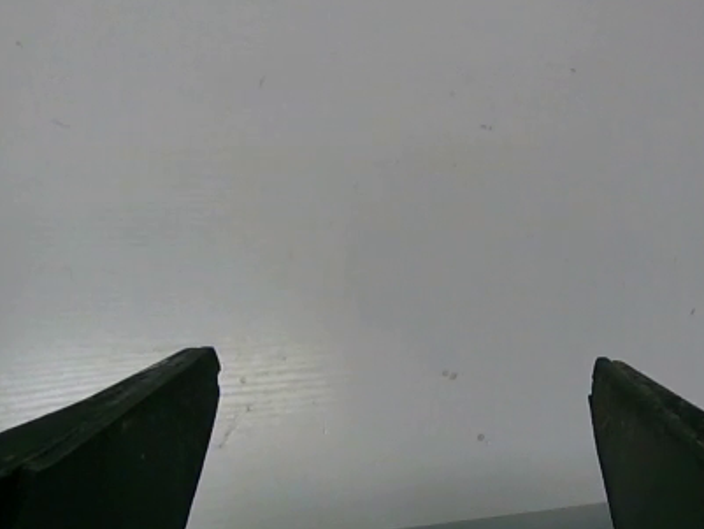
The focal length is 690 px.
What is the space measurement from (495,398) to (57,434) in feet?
1.07

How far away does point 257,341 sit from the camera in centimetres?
39.5

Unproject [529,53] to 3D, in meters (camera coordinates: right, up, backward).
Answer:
(0.119, 0.141, -0.455)

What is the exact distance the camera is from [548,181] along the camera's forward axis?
0.43m

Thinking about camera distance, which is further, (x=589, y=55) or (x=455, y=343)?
(x=589, y=55)

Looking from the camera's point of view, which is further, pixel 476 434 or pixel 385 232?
pixel 385 232

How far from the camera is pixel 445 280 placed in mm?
411

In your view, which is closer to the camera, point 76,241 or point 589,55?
point 76,241

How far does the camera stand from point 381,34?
45.0cm

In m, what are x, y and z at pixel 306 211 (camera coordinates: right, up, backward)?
(-0.026, 0.031, -0.416)

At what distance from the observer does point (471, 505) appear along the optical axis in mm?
380

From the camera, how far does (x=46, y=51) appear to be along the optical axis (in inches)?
16.92

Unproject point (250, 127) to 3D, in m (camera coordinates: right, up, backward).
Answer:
(-0.060, 0.082, -0.427)

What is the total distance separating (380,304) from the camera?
0.41 m

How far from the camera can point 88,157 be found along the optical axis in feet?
1.36

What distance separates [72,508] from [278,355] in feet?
0.98

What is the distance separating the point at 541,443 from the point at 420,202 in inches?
6.34

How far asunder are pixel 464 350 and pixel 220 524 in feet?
0.54

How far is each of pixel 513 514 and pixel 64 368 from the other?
0.854ft

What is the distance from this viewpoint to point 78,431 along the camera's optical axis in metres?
0.10

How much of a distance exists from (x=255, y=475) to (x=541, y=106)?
0.29m

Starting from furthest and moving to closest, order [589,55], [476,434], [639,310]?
[589,55] > [639,310] > [476,434]

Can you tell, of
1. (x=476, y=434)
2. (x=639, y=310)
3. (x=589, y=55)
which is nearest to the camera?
(x=476, y=434)
